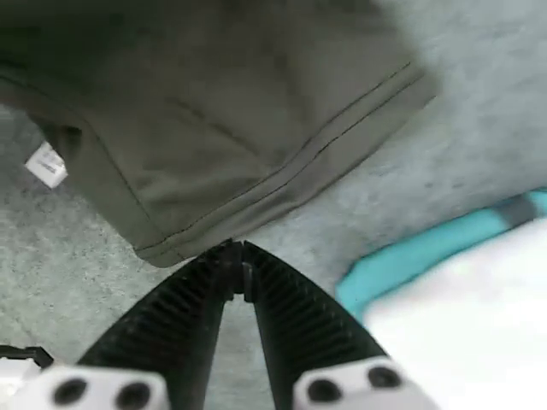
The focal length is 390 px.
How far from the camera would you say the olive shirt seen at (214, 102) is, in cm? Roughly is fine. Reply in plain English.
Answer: The olive shirt seen at (214, 102) appears at a camera distance of 18 cm.
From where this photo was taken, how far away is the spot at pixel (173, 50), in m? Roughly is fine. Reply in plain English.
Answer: From the viewpoint of this photo, the spot at pixel (173, 50) is 0.18 m away.
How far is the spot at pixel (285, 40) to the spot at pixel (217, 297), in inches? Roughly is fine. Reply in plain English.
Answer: A string stretched from the spot at pixel (285, 40) to the spot at pixel (217, 297) would measure 5 in.
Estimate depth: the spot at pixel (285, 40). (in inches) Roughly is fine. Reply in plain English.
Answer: The range from the camera to the spot at pixel (285, 40) is 7 in.
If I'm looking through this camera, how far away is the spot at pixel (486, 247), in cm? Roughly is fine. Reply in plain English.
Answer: Seen from the camera, the spot at pixel (486, 247) lies at a depth of 20 cm.
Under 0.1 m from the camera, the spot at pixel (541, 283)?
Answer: no
